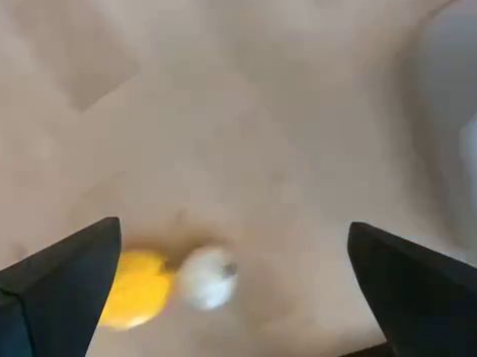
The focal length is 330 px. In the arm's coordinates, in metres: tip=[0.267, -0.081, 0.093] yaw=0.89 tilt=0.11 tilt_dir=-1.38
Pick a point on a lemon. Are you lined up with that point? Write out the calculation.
Lemon: pixel (134, 286)
Spot straight below the gripper: (239, 135)
Error right in the picture ≈ -0.062 m
Error up in the picture ≈ -0.086 m
Picture right, in the arm's axes = (cos(yaw), sin(yaw)) = (cos(0.89), sin(0.89)) = (0.629, 0.777)
Picture up, in the arm's axes = (-sin(yaw), cos(yaw)) = (-0.777, 0.629)
Move = error right * picture right + error up * picture up = -0.062 * (0.629, 0.777) + (-0.086) * (-0.777, 0.629) = (0.028, -0.102) m
Goal = tip + move = (0.267, -0.081) + (0.028, -0.102) = (0.295, -0.183) m
Distance to move = sqrt(0.028^2 + (-0.102)^2) = 0.106 m
Lined up (within 0.02 m)? 0.106 >= 0.02, so no
